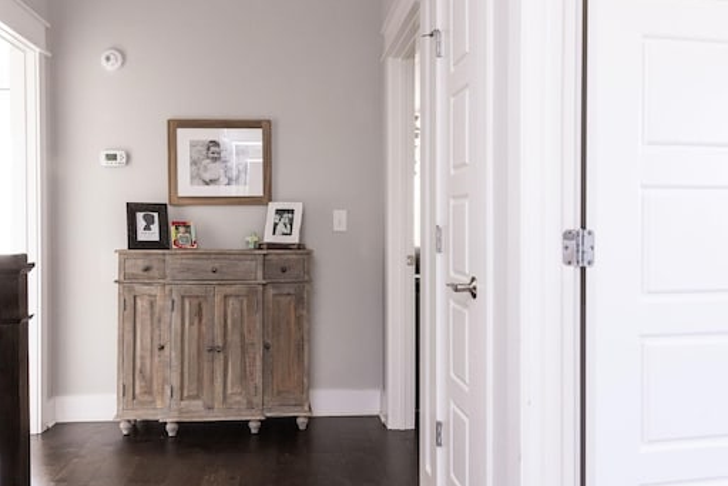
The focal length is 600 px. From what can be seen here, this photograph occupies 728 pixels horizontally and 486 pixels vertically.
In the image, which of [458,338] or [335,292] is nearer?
[458,338]

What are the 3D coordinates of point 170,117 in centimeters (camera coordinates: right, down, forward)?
(-116, -75, 351)

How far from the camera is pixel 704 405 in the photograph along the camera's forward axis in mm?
1651

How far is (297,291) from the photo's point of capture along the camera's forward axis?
335cm

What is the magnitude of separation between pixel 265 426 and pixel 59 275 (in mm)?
1511

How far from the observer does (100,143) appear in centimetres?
347

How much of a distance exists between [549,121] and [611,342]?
1.96 feet

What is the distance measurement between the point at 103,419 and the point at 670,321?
3.13m

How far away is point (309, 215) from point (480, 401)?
2017 mm

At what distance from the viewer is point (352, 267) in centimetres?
367

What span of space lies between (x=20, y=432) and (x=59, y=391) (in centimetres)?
154

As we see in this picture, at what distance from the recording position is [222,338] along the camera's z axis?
3.24 m

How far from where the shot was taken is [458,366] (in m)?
2.15

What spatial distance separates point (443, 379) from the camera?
232 cm

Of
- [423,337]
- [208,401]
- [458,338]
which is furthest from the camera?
[208,401]

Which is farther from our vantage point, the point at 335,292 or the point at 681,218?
the point at 335,292

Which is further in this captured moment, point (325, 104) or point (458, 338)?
point (325, 104)

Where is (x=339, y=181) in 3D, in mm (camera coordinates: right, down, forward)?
(-150, -375, 3643)

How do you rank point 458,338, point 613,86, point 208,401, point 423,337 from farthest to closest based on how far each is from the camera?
point 208,401, point 423,337, point 458,338, point 613,86

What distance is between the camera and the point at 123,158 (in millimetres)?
3460

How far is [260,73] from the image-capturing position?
3.57m

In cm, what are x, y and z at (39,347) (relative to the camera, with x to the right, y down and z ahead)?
(-183, 59, 330)

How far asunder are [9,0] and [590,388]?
3.15 metres
